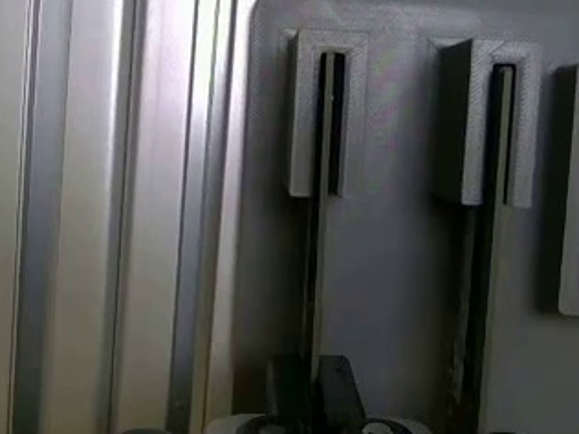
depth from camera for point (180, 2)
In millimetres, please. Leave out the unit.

173

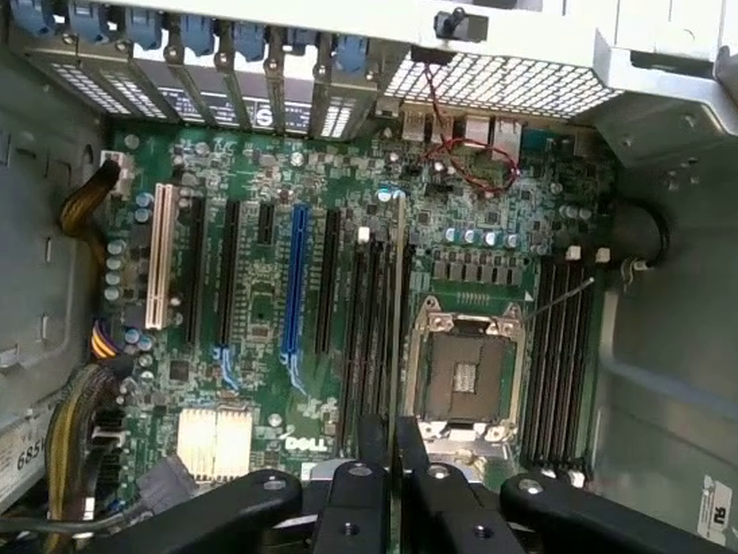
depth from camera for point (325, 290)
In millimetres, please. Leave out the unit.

332

